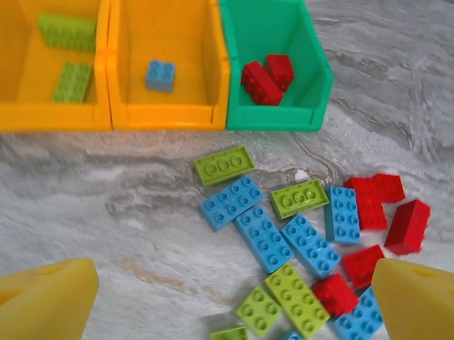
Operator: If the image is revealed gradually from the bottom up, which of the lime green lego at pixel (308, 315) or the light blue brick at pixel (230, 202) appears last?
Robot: The light blue brick
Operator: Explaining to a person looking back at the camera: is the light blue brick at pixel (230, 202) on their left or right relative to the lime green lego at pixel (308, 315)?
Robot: Right
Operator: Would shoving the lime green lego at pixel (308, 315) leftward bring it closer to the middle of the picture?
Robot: Yes
